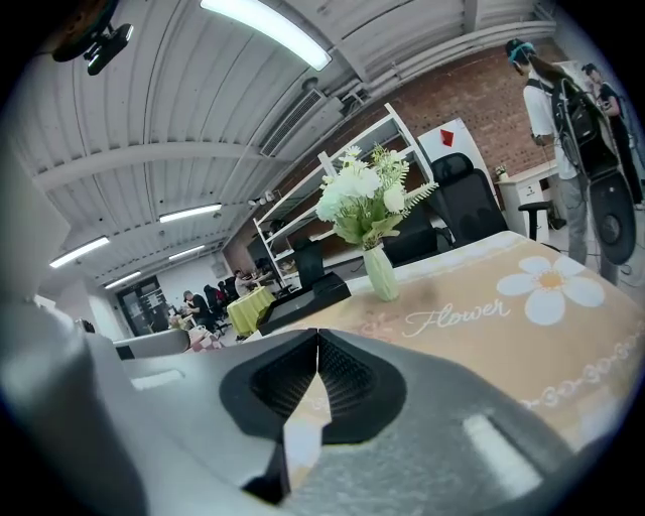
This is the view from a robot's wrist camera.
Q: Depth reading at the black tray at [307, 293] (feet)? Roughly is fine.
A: roughly 2 feet
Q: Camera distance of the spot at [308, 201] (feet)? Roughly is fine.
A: roughly 10 feet
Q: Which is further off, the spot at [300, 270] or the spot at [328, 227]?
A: the spot at [328, 227]
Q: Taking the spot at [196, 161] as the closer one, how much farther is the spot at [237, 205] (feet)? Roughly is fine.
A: roughly 7 feet
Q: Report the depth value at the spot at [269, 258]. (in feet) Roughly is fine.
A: roughly 12 feet
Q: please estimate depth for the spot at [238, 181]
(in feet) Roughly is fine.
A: roughly 10 feet
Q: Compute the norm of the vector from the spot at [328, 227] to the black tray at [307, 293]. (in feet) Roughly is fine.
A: roughly 8 feet
